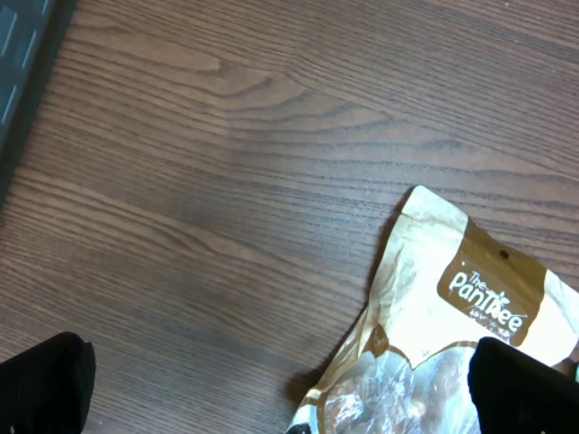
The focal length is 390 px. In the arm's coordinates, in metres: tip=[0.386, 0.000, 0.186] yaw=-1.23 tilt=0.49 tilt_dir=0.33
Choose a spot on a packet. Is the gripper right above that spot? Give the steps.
Packet: pixel (461, 289)
Where the gripper would land: (272, 272)
Offset right in the image ~ 0.125 m
Offset up in the image ~ -0.008 m
Image right, in the arm's axes = (cos(yaw), sin(yaw)) = (cos(-1.23), sin(-1.23)) = (0.334, -0.942)
Image up, in the arm's axes = (-sin(yaw), cos(yaw)) = (0.942, 0.334)
Move = offset right * image right + offset up * image up = 0.125 * (0.334, -0.942) + (-0.008) * (0.942, 0.334) = (0.034, -0.120) m
New position = tip + move = (0.386, 0.000) + (0.034, -0.120) = (0.420, -0.120) m
Length of the move = sqrt(0.034**2 + (-0.120)**2) = 0.125 m
Lined up (within 0.02 m)? 0.125 >= 0.02, so no
